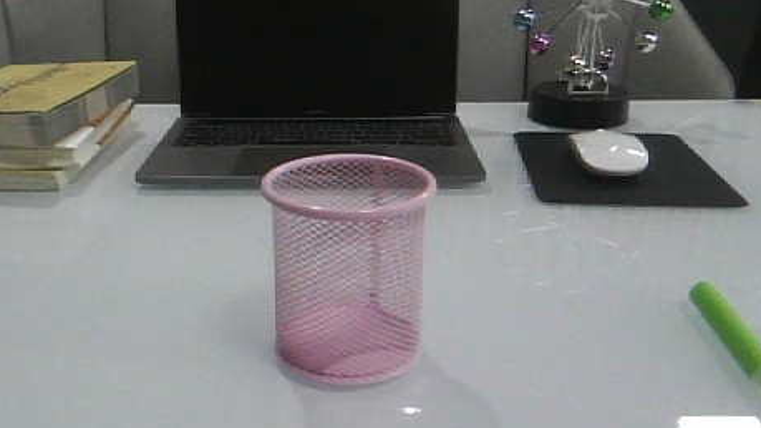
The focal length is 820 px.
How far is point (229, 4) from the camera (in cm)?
86.4
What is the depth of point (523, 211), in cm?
65.2
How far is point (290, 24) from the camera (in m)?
0.86
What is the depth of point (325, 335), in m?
0.41
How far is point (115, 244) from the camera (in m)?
0.60
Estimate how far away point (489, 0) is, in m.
1.13
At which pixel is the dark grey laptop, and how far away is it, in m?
(299, 35), 0.868 m
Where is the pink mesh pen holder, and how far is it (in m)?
(350, 229), 0.385 m
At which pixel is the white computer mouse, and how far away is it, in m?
(601, 153), 0.705 m
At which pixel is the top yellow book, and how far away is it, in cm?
(45, 105), 71.9 cm
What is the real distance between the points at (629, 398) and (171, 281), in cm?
29.4
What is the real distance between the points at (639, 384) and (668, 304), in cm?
10.2
